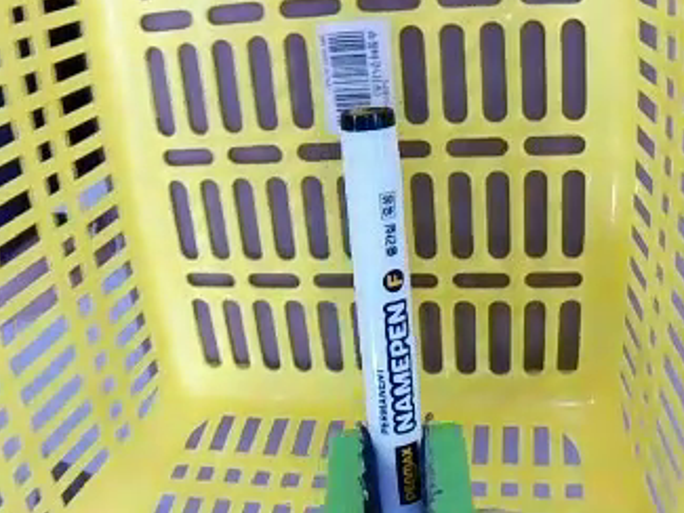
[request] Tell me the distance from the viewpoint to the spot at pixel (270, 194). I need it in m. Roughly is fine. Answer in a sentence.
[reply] The camera sees the spot at pixel (270, 194) at a depth of 0.30 metres.
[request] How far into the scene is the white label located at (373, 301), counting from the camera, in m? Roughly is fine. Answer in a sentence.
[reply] From the viewpoint of this photo, the white label located at (373, 301) is 0.13 metres away.
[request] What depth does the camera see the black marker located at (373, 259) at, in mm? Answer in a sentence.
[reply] The range from the camera to the black marker located at (373, 259) is 130 millimetres.
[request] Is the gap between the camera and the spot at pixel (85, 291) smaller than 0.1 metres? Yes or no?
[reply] no
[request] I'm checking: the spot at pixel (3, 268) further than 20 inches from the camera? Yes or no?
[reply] no
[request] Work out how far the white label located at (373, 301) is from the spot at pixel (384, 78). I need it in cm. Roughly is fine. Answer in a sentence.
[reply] The actual distance between the white label located at (373, 301) and the spot at pixel (384, 78) is close to 15 centimetres.
